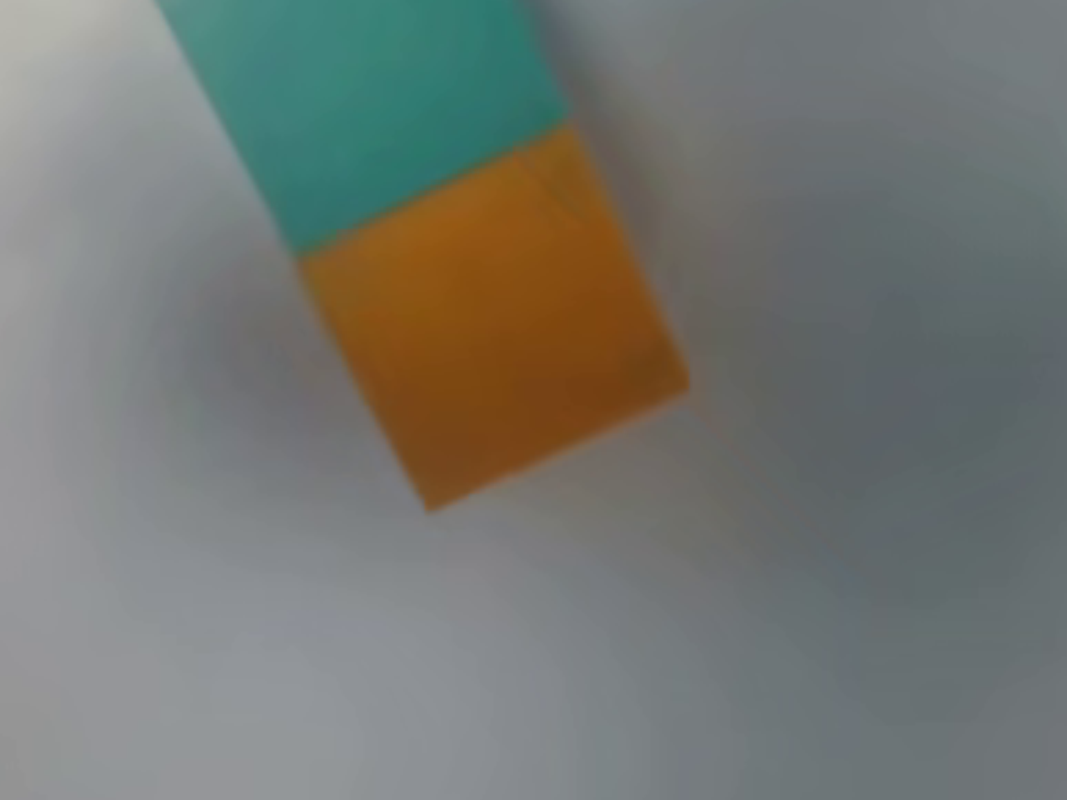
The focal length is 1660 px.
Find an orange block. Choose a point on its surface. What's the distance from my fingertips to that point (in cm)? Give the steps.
Where the fingertips would meet: pixel (395, 621), depth ≈ 12.0 cm
Orange block: pixel (497, 324), depth ≈ 21.7 cm
Ahead = object depth - fingertip depth = 21.7 - 12.0 = 9.7 cm
Right of the fingertips ≈ 1.7 cm
Down from the fingertips ≈ -1.4 cm
Straight-line distance = √(ahead² + right² + down²) = √(9.7² + 1.7² + (-1.4)²) = 9.9 cm
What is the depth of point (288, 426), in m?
0.25
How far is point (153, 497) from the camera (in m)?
0.26
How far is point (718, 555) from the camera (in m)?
0.26
